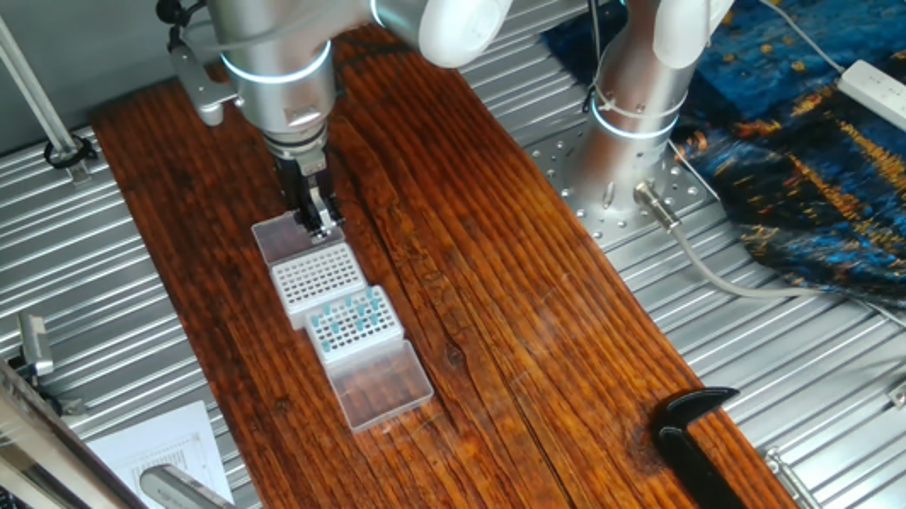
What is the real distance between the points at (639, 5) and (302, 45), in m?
0.456
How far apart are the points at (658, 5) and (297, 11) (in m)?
0.464
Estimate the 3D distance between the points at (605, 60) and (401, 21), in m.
0.480
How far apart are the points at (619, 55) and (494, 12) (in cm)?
40.5
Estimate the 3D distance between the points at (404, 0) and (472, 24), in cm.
6.0
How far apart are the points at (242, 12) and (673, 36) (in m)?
0.538
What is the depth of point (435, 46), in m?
0.659
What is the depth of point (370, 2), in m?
0.679
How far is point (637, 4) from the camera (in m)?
0.940
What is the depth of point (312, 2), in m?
0.656
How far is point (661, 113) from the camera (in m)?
1.073
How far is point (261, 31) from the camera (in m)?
0.657
